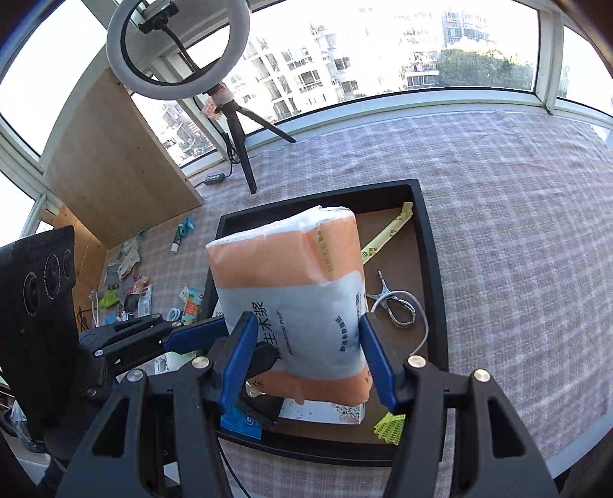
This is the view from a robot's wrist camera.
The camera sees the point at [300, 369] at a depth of 119 mm.
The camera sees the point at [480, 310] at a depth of 226 mm.
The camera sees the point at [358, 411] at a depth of 202 mm.
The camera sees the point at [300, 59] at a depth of 356 mm.
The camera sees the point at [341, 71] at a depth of 378 mm.
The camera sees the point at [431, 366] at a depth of 70 mm.
